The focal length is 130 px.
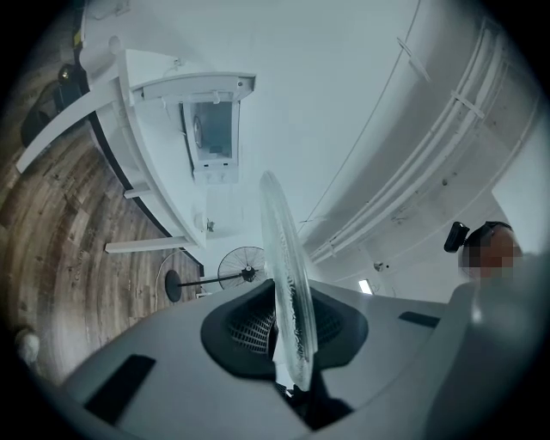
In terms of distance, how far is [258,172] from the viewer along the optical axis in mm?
1107

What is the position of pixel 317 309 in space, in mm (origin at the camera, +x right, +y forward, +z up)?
(28, 75, -62)

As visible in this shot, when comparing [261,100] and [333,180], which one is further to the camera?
[333,180]

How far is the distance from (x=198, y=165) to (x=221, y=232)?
1264 millimetres

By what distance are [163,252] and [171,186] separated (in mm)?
1455

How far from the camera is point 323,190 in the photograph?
161.2 cm

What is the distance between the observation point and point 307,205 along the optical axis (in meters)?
1.807

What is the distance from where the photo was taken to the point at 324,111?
2.560 ft

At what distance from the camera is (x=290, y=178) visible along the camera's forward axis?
127.8 cm

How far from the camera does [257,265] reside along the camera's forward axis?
5.383ft

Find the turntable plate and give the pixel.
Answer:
(284, 250)

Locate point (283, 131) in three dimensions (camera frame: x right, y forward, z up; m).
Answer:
(0.050, 0.863, 0.644)

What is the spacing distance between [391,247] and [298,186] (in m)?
2.334

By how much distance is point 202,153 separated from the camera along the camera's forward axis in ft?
2.010

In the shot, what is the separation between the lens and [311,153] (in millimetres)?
1089

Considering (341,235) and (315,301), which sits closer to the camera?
(315,301)

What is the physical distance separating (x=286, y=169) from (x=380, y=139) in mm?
1150

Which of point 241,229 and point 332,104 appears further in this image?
point 241,229
